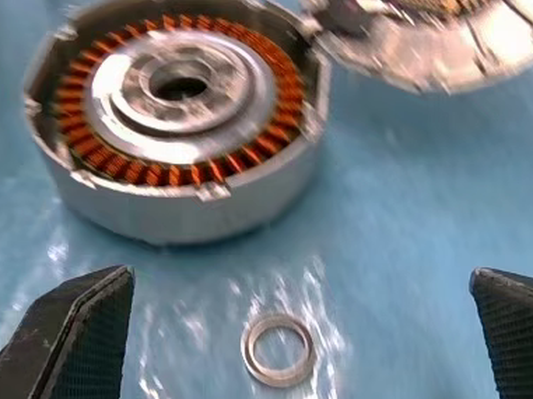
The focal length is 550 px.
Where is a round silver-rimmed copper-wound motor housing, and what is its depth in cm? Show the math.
Position in the image: (178, 100)
Endpoints: (28, 115), (326, 115)
Apparent span = 326 - 28 = 298 px
Physical span ≈ 8.7 cm
Depth = focal length · physical span / apparent span = 550 · 8.7 / 298 = 16.1 cm
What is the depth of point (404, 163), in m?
0.192
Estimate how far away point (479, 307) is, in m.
0.101
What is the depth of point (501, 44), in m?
0.159
